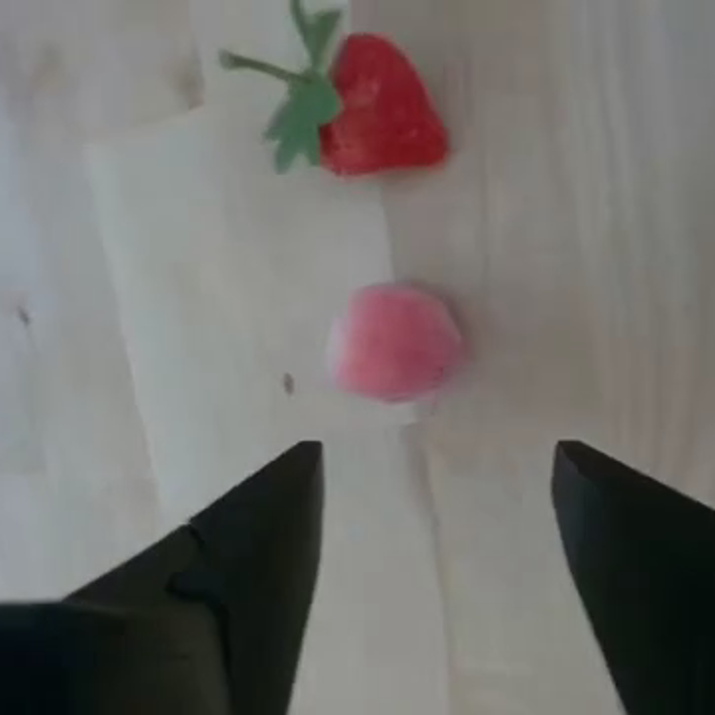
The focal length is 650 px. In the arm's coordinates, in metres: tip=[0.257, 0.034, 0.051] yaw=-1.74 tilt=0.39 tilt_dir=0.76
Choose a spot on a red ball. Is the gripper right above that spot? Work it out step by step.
Red ball: at (394, 350)
Going straight down, the gripper lands at: (500, 408)
Gap right in the image ≈ -0.022 m
Gap up in the image ≈ 0.018 m
Image right, in the arm's axes = (cos(yaw), sin(yaw)) = (cos(-1.74), sin(-1.74)) = (-0.168, -0.986)
Image up, in the arm's axes = (-sin(yaw), cos(yaw)) = (0.986, -0.168)
Move = gap right × image right + gap up × image up = -0.022 × (-0.168, -0.986) + 0.018 × (0.986, -0.168) = (0.021, 0.019) m
New position = tip + move = (0.257, 0.034) + (0.021, 0.019) = (0.278, 0.053) m
Length of the move = √(0.021² + 0.019²) = 0.028 m
Lined up (within 0.02 m)? 0.028 ≥ 0.02, so no
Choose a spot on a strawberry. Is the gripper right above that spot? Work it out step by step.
Strawberry: at (354, 122)
Going straight down, the gripper lands at: (500, 408)
Gap right in the image ≈ -0.029 m
Gap up in the image ≈ 0.069 m
Image right, in the arm's axes = (cos(yaw), sin(yaw)) = (cos(-1.74), sin(-1.74)) = (-0.168, -0.986)
Image up, in the arm's axes = (-sin(yaw), cos(yaw)) = (0.986, -0.168)
Move = gap right × image right + gap up × image up = -0.029 × (-0.168, -0.986) + 0.069 × (0.986, -0.168) = (0.073, 0.017) m
New position = tip + move = (0.257, 0.034) + (0.073, 0.017) = (0.330, 0.051) m
Length of the move = √(0.073² + 0.017²) = 0.075 m
Lined up (within 0.02 m)? 0.075 ≥ 0.02, so no
